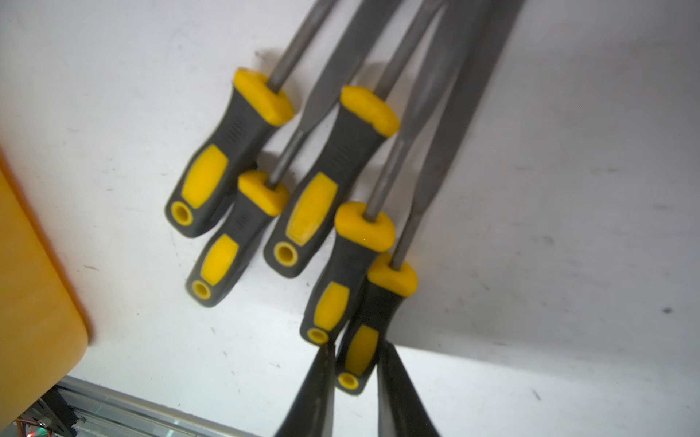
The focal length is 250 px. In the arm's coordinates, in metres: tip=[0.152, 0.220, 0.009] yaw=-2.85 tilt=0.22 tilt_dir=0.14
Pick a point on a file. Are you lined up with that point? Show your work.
File: at (378, 307)
Going straight down, the gripper lands at: (352, 356)
Gap right in the picture: about 0.008 m
Gap up in the picture: about 0.028 m
Picture right, in the arm's axes = (cos(yaw), sin(yaw)) = (cos(-2.85), sin(-2.85)) = (-0.958, -0.287)
Picture up, in the arm's axes = (-sin(yaw), cos(yaw)) = (0.287, -0.958)
Move = gap right * picture right + gap up * picture up = 0.008 * (-0.958, -0.287) + 0.028 * (0.287, -0.958) = (0.000, -0.029) m
New position = tip + move = (0.152, 0.220) + (0.000, -0.029) = (0.152, 0.191) m
Length of the move = sqrt(0.000^2 + (-0.029)^2) = 0.029 m
Lined up (within 0.02 m)? 0.029 >= 0.02, so no
